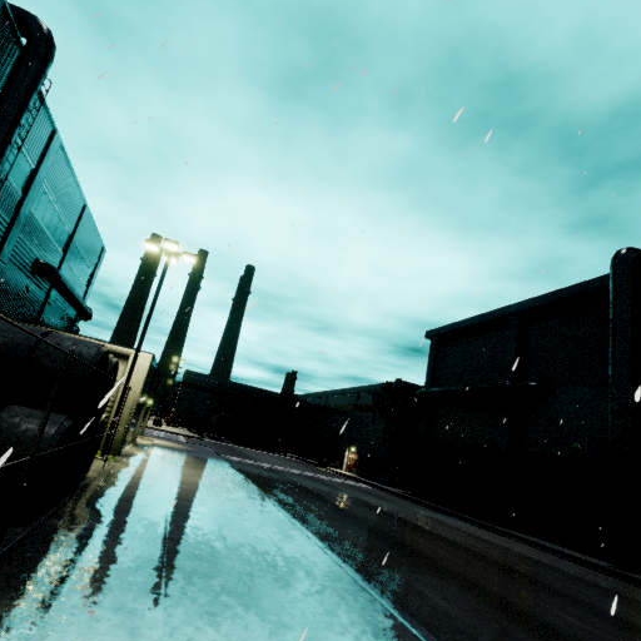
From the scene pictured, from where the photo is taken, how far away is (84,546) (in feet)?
22.2

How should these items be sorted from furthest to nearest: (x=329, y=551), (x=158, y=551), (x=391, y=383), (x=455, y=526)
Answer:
(x=391, y=383), (x=455, y=526), (x=329, y=551), (x=158, y=551)

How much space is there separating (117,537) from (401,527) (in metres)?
14.0

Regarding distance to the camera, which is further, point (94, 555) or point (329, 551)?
point (329, 551)

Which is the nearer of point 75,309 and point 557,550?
point 557,550

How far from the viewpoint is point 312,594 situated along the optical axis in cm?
669

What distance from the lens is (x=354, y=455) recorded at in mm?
49326

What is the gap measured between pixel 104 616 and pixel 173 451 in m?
22.7

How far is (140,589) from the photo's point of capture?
531cm

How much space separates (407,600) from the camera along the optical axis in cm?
840

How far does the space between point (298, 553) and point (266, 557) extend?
43.7 inches

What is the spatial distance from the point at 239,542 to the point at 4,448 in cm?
503

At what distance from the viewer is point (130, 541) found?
705 centimetres

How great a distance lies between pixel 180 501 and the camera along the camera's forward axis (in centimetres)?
1131

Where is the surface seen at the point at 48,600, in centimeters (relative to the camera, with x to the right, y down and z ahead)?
(-345, 354, 480)

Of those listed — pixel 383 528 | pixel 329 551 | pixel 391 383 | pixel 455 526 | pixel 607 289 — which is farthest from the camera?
pixel 391 383

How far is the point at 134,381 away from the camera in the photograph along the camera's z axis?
19091mm

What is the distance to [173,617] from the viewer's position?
4.78 meters

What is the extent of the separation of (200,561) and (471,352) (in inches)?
1276

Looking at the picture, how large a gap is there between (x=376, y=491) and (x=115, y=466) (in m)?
24.7

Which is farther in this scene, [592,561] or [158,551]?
[592,561]

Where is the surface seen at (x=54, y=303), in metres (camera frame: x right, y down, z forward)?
(-19.00, -1.15, 27.44)

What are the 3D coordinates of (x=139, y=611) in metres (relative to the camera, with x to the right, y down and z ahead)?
(-2.23, 3.57, 4.72)
